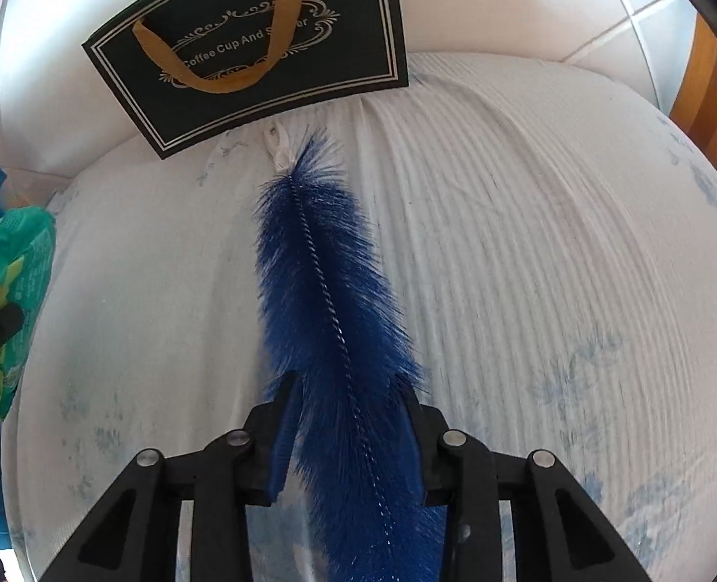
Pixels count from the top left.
distance from camera to the white floral bedspread at pixel (543, 264)? Answer in a sentence.
Answer: Along the camera's viewing axis, the white floral bedspread at pixel (543, 264) is 158 mm out.
distance from camera to the cream handle at pixel (277, 146)? Answer in a sentence.
Answer: Along the camera's viewing axis, the cream handle at pixel (277, 146) is 238 mm out.
distance from camera to point (120, 312)? Answer in a sentence.
Answer: Along the camera's viewing axis, point (120, 312) is 192 mm out.
distance from camera to point (114, 340)? Answer in a sentence.
Answer: Along the camera's viewing axis, point (114, 340) is 181 mm out.
